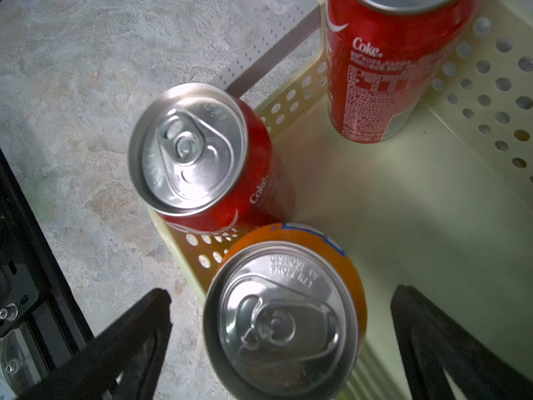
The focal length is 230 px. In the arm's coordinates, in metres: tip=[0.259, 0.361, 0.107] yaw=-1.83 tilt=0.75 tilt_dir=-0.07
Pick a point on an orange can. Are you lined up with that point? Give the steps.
Orange can: pixel (285, 318)
Spot straight below the gripper: (289, 336)
Offset right in the image ≈ 0.001 m
Offset up in the image ≈ 0.009 m
Image right, in the arm's axes = (cos(yaw), sin(yaw)) = (cos(-1.83), sin(-1.83)) = (-0.256, -0.967)
Image up, in the arm's axes = (-sin(yaw), cos(yaw)) = (0.967, -0.256)
Move = offset right × image right + offset up × image up = 0.001 × (-0.256, -0.967) + 0.009 × (0.967, -0.256) = (0.008, -0.003) m
Target = tip + move = (0.259, 0.361) + (0.008, -0.003) = (0.267, 0.358) m
Distance to move = √(0.008² + (-0.003)²) = 0.009 m
Lined up (within 0.02 m)? 0.009 < 0.02, so yes
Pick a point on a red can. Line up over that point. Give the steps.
Red can: pixel (208, 171)
Spot straight below the gripper: (289, 336)
Offset right in the image ≈ -0.032 m
Offset up in the image ≈ 0.061 m
Image right, in the arm's axes = (cos(yaw), sin(yaw)) = (cos(-1.83), sin(-1.83)) = (-0.256, -0.967)
Image up, in the arm's axes = (-sin(yaw), cos(yaw)) = (0.967, -0.256)
Move = offset right × image right + offset up × image up = -0.032 × (-0.256, -0.967) + 0.061 × (0.967, -0.256) = (0.067, 0.015) m
Target = tip + move = (0.259, 0.361) + (0.067, 0.015) = (0.326, 0.376) m
Distance to move = √(0.067² + 0.015²) = 0.069 m
Already lined up (within 0.02 m)? 0.069 ≥ 0.02, so no
